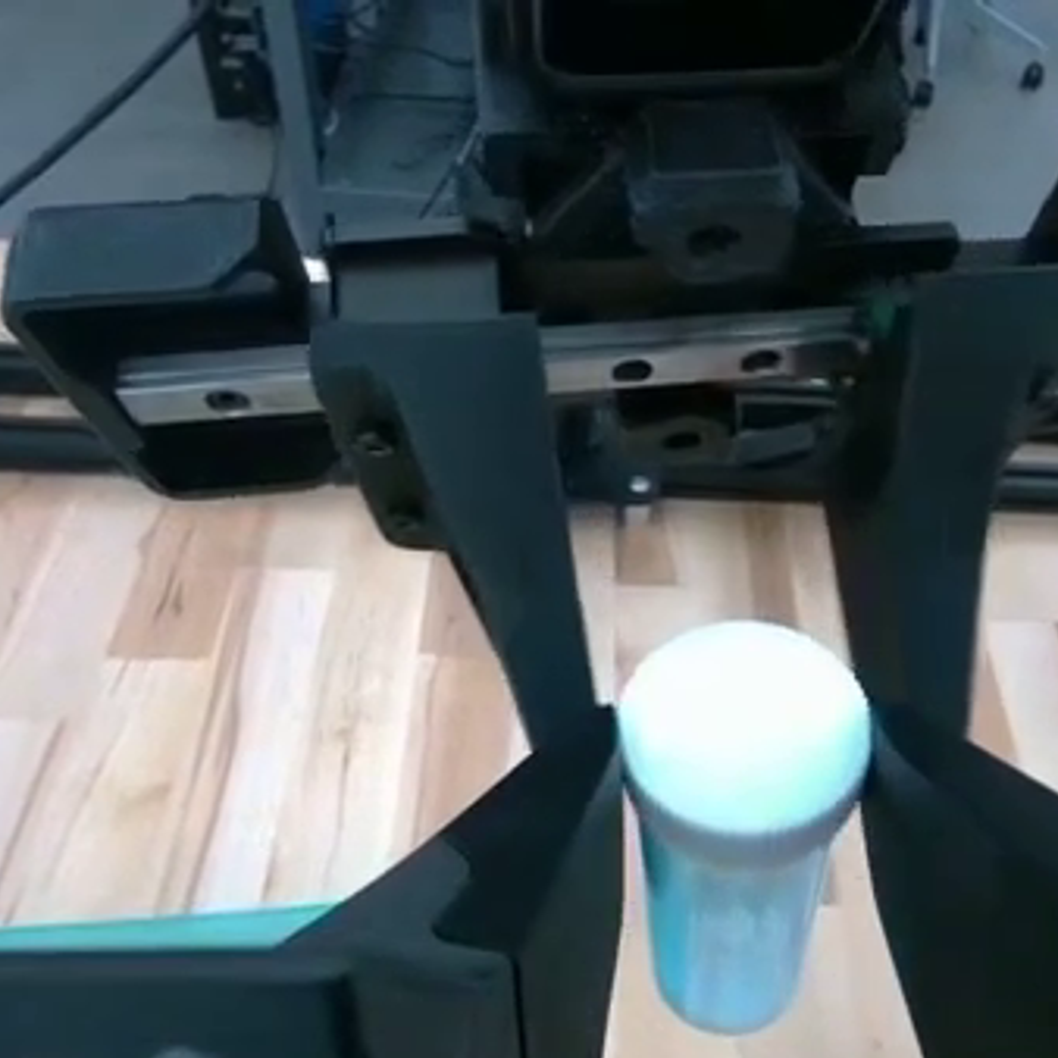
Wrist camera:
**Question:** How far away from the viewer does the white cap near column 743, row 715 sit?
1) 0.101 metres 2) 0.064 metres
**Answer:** 1)

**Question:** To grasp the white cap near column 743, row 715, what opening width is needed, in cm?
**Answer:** 2.5 centimetres

